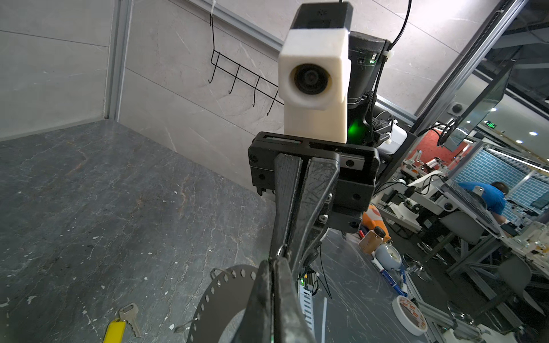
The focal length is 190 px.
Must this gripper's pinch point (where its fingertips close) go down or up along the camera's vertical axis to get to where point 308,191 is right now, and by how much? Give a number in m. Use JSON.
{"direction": "up", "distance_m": 0.034}

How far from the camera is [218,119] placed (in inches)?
29.02

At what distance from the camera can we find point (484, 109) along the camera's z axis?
19.78 inches

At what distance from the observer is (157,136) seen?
79.1 cm

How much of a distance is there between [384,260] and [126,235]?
0.808m

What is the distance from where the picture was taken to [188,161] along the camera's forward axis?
0.722m

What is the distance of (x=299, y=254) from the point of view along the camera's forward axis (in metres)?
0.105

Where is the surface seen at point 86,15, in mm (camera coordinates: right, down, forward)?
(-535, -389, 544)

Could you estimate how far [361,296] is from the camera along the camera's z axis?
1.873ft

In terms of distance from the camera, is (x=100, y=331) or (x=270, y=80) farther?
(x=270, y=80)

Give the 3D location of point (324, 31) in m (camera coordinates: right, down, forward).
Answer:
(0.024, -0.059, 0.092)

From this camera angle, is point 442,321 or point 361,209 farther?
point 442,321

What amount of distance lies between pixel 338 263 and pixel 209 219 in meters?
0.443

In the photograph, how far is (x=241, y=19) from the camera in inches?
23.08

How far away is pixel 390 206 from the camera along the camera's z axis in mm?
1242

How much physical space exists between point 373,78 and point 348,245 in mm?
699

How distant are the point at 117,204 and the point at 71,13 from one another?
49.8 centimetres

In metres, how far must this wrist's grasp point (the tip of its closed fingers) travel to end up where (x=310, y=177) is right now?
0.059

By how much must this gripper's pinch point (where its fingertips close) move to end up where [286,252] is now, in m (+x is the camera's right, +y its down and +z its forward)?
(0.007, -0.005, 0.011)

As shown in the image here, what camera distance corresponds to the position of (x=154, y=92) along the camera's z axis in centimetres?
72.8

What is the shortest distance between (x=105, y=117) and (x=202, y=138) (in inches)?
14.53

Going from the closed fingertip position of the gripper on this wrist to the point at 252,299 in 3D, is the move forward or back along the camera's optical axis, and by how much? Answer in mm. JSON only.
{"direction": "back", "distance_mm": 25}

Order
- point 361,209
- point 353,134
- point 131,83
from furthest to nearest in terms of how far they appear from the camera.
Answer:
point 131,83 → point 353,134 → point 361,209

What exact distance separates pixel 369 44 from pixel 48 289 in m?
0.534

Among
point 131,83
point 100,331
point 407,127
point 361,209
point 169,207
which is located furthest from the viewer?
point 131,83

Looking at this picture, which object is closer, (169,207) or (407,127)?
(169,207)

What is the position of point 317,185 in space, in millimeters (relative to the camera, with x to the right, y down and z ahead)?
(28, 14, 124)
